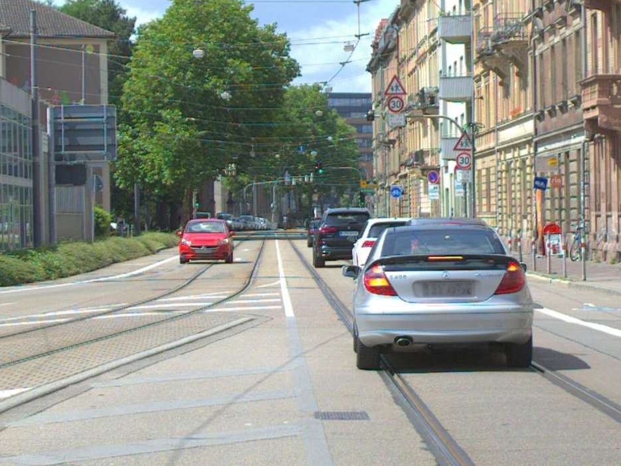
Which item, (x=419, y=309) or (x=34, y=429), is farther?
(x=419, y=309)

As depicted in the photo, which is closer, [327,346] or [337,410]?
[337,410]

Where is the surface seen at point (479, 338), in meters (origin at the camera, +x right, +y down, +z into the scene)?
(1.56, 0.97, 21.12)

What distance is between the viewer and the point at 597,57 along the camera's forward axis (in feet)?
228

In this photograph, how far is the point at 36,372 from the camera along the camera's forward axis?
21598 mm

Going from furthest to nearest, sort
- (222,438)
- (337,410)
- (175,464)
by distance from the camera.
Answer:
(337,410), (222,438), (175,464)

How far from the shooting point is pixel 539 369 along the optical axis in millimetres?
21271

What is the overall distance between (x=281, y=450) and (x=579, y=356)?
9.29 meters

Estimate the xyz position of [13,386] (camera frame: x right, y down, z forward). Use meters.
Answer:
(-2.59, 1.32, 19.83)

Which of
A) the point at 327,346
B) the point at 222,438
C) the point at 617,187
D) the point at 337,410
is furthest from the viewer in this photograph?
the point at 617,187

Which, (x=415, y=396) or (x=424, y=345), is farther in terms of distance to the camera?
(x=424, y=345)

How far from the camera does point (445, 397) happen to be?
60.4 feet

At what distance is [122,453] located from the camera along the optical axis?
46.6ft

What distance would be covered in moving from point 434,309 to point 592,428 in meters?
5.52

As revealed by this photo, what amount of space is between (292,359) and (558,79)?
56.6 metres

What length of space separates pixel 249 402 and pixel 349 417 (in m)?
1.46

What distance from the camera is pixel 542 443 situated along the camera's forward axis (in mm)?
14770

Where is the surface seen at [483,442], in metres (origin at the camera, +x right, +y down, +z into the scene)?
(1.12, 1.35, 14.90)

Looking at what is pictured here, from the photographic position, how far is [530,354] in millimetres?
21411

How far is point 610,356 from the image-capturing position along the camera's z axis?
23191 mm

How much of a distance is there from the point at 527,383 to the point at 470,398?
1.46m

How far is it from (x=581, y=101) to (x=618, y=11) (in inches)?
343

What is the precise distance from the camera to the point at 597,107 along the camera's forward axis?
69272 millimetres
